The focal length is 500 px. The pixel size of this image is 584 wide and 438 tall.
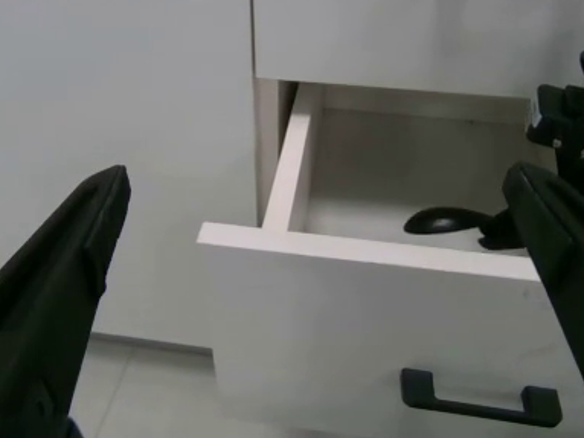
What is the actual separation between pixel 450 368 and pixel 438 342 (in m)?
0.031

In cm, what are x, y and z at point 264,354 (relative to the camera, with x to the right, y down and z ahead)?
(-2.0, 9.7, 36.0)

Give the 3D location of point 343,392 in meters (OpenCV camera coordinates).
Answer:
(0.039, 0.132, 0.382)

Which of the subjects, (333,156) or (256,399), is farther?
(333,156)

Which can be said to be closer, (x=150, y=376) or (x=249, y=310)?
(x=249, y=310)

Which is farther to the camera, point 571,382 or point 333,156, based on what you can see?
point 333,156

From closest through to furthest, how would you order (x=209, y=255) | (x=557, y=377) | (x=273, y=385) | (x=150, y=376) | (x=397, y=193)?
(x=209, y=255), (x=557, y=377), (x=273, y=385), (x=397, y=193), (x=150, y=376)

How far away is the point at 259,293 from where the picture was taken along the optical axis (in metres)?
0.312

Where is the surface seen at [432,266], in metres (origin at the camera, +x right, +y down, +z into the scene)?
(0.077, 0.026, 0.278)

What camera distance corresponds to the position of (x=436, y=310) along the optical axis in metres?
0.301

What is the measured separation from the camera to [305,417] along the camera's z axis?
0.418m

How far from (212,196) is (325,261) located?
249mm

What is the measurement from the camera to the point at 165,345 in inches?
29.88

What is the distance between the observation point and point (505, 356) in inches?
12.69

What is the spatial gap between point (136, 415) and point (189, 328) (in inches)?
6.44

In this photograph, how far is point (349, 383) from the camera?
1.221 feet

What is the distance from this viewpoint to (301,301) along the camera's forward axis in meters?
0.313

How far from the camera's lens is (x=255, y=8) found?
38.0 centimetres

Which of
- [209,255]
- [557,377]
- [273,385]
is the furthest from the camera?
[273,385]

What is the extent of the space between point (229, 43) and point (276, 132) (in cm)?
9.2

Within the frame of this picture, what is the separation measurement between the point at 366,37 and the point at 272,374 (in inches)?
10.54

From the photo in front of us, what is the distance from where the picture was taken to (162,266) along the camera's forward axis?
1.928 ft

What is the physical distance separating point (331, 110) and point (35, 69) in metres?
0.367
